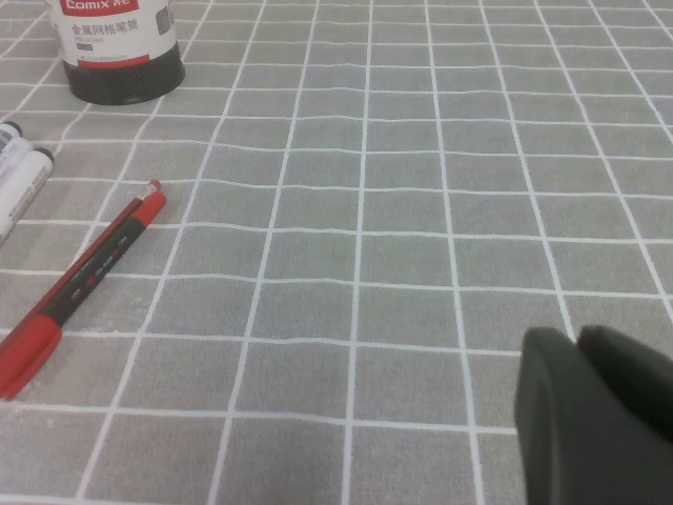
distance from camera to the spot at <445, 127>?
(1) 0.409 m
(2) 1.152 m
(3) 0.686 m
1
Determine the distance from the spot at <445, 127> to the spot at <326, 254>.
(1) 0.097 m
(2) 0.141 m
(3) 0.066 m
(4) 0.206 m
2
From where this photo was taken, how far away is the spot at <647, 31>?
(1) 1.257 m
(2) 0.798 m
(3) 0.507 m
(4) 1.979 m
3
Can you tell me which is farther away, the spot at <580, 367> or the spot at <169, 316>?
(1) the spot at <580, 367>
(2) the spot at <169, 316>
2
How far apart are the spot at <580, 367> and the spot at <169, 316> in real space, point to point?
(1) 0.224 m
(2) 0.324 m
1
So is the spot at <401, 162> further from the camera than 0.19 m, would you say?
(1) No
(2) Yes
2
